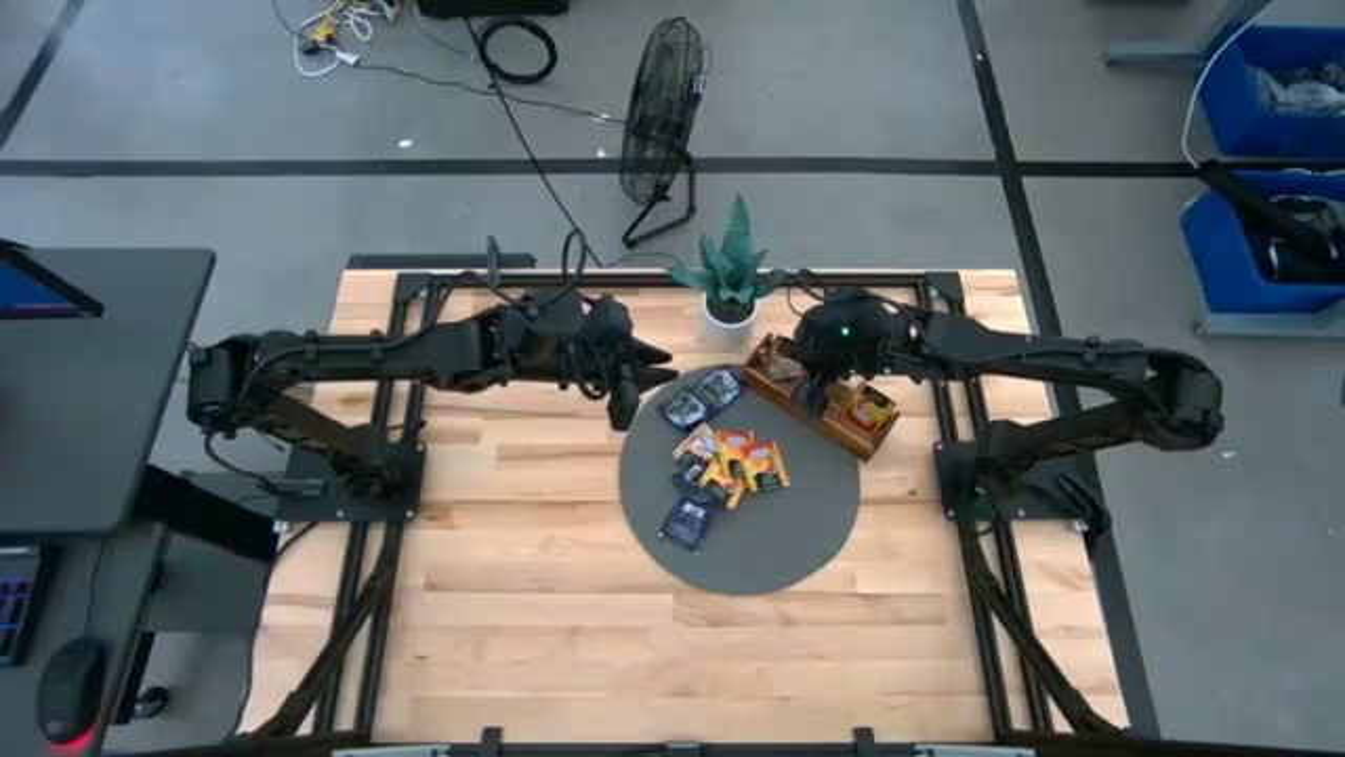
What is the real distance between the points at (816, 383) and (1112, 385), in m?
0.336
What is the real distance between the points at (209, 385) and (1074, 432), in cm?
95.4
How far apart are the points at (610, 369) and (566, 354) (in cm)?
5.6
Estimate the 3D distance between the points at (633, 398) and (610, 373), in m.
0.066
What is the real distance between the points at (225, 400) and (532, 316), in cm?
31.6
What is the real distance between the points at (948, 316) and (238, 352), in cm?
77.9
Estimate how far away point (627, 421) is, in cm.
75.9
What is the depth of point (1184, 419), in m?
0.670
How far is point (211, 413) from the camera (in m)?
0.662
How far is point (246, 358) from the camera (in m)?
0.704
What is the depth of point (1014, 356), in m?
0.726
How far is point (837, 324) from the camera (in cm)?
79.5
